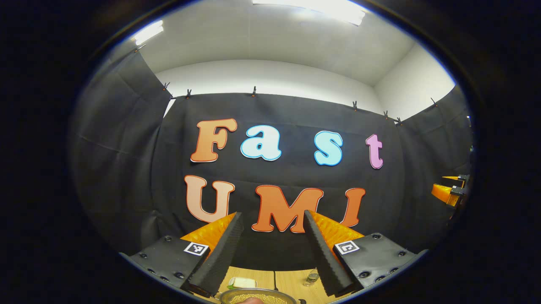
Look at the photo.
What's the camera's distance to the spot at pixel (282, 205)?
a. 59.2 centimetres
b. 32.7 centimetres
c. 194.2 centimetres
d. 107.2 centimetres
a
